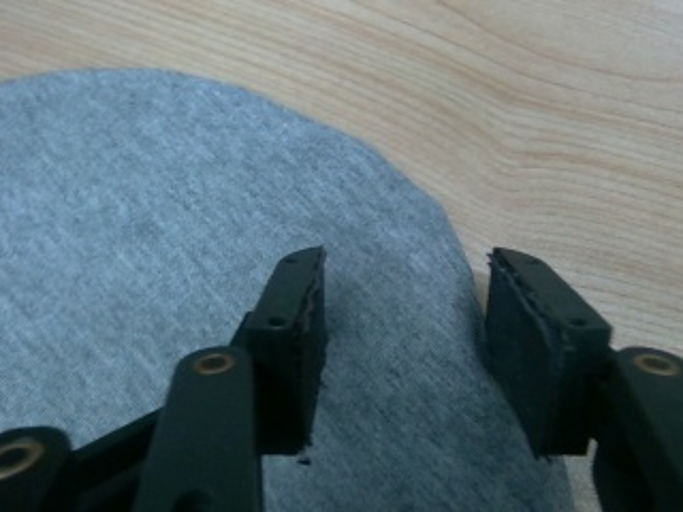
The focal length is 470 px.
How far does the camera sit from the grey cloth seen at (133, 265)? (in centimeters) 11.6 cm
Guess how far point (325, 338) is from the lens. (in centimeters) 9.1 cm
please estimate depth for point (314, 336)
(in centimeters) 8.2 cm
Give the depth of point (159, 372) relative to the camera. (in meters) 0.096 m
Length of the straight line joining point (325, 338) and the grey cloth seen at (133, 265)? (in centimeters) 5.6 cm
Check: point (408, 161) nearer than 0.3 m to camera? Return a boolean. true
